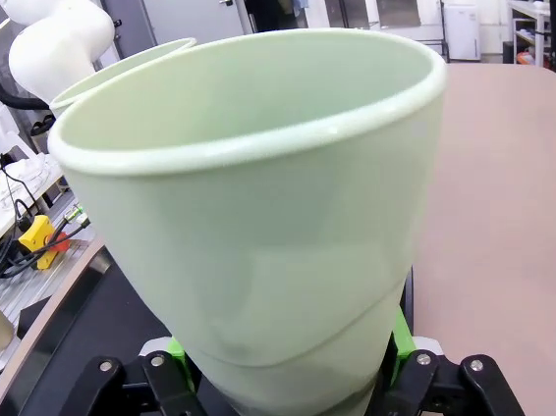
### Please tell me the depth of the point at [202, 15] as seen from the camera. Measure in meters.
Approximately 3.402 meters.

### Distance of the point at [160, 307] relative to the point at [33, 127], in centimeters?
They're about 299.5 centimeters apart.

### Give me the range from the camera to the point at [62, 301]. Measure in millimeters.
Somewhere near 255 millimeters.

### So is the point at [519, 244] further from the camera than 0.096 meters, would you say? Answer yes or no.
Yes.

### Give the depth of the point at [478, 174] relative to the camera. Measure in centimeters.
Roughly 27.9 centimeters.

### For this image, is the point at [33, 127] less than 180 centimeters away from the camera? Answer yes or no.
No.

